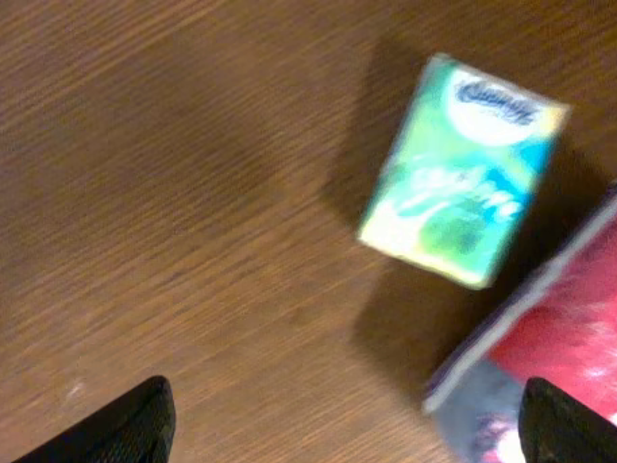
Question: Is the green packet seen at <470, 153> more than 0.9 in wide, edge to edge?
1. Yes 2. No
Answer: 1

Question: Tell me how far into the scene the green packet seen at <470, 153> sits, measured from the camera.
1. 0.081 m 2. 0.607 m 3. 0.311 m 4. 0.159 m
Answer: 4

